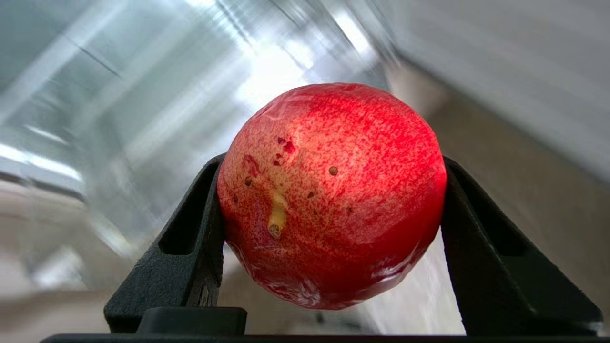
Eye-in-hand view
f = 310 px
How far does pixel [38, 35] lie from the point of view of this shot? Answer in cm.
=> around 40.6 centimetres
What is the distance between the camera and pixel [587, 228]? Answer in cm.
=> around 91.5 centimetres
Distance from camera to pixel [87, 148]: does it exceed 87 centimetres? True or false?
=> false
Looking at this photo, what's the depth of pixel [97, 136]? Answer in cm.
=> around 54.7 centimetres
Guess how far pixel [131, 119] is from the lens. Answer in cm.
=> around 55.6 centimetres
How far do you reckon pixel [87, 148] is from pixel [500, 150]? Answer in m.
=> around 1.190 metres
